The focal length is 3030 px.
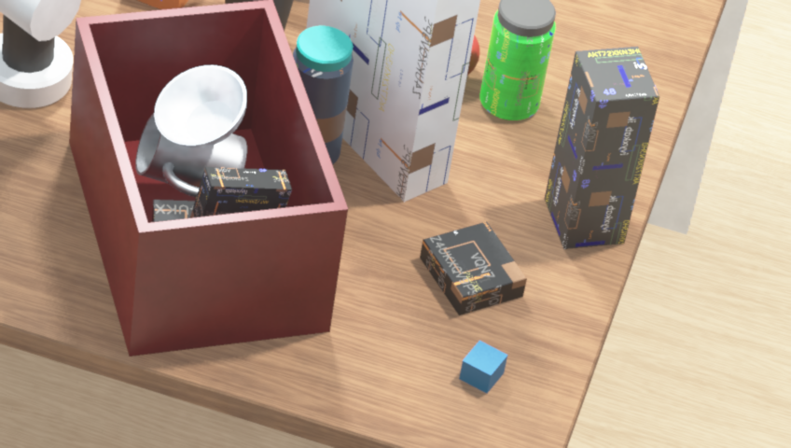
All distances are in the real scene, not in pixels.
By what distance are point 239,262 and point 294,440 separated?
2.852 feet

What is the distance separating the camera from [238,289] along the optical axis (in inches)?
113.49

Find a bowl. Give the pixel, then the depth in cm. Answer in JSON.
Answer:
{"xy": [201, 106], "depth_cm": 299.0}

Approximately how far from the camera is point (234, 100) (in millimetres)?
2976

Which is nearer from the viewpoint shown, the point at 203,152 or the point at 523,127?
the point at 203,152

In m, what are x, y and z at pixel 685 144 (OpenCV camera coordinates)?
(0.375, -0.103, 3.924)

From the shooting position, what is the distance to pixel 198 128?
9.765ft

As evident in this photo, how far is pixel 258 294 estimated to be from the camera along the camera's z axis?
9.498ft

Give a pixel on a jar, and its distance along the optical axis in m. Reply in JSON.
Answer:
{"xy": [518, 58], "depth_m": 3.139}

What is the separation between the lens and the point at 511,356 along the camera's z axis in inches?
116.85

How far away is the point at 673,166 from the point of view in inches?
155.73

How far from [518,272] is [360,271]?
6.20 inches

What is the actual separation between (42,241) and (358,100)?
1.173 feet

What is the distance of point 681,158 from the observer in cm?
394.2

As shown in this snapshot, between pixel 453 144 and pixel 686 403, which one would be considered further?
pixel 686 403

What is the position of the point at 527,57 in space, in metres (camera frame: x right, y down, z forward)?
(0.137, -0.172, 3.138)

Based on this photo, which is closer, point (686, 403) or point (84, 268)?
point (84, 268)

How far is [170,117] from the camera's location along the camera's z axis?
2978 mm

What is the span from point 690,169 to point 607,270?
906 mm
